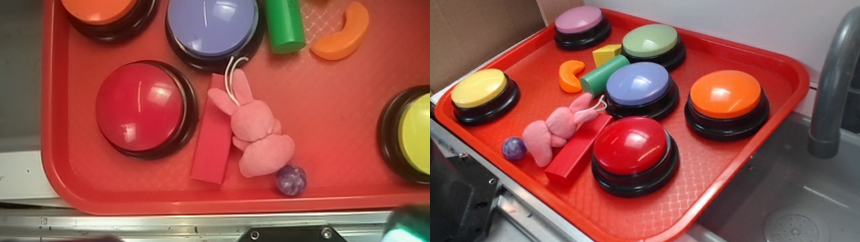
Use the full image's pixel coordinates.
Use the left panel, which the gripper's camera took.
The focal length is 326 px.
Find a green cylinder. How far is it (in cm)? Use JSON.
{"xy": [282, 12], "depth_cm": 26.7}
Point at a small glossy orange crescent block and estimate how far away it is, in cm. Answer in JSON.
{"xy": [342, 34], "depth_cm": 28.2}
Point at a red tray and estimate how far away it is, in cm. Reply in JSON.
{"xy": [358, 147], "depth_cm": 29.0}
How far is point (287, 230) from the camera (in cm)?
27.2
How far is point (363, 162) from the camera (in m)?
0.289
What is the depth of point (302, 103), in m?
0.290
